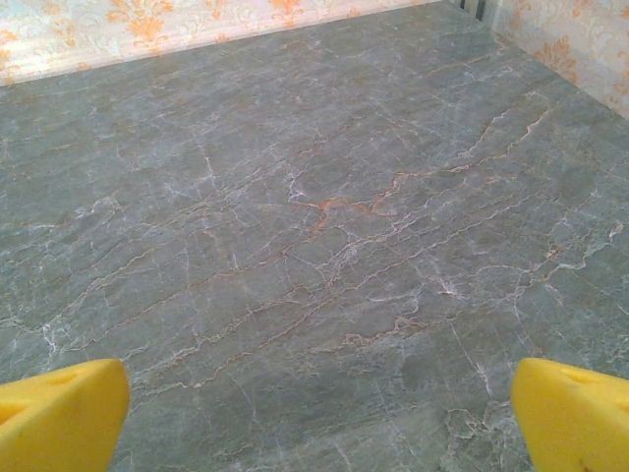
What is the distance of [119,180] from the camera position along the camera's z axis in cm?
25.2

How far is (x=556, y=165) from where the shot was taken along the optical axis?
8.86 inches

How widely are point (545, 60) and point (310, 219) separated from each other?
1.002 feet

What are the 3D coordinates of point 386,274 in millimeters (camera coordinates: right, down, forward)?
(33, 20, 186)

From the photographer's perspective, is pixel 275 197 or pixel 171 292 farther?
pixel 275 197

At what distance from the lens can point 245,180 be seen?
241 mm

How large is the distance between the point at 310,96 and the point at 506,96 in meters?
0.15

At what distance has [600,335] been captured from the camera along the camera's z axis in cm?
15.7

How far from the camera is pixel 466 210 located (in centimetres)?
20.8

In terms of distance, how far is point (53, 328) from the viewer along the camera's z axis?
18.2 cm

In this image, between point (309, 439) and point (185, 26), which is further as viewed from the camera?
point (185, 26)

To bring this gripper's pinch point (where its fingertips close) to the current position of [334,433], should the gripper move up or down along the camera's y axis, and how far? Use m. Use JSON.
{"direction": "down", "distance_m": 0.039}

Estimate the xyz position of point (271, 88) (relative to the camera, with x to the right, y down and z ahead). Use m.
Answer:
(-0.039, -0.119, 0.316)

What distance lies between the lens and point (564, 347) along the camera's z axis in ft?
0.51

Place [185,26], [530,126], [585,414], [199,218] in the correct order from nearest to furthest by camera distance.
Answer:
1. [585,414]
2. [199,218]
3. [530,126]
4. [185,26]

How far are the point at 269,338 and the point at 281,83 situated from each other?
0.23m

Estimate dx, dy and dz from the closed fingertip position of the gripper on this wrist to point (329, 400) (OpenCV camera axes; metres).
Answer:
(0.004, 0.030, 0.056)

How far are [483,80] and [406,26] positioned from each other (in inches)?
4.85

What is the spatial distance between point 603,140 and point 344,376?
21.9cm

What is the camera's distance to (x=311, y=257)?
0.20m

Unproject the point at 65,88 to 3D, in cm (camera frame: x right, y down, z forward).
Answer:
(-23.3, -13.3, 35.1)

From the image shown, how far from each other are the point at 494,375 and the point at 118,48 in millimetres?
429

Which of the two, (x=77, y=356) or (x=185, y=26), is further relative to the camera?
(x=185, y=26)

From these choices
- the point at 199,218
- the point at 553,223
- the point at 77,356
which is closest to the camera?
the point at 77,356

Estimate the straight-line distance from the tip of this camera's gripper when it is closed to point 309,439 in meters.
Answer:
0.06

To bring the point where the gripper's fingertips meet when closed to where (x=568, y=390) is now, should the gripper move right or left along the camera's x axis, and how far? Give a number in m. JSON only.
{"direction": "right", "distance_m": 0.048}

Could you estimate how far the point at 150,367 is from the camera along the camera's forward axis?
16.5 cm
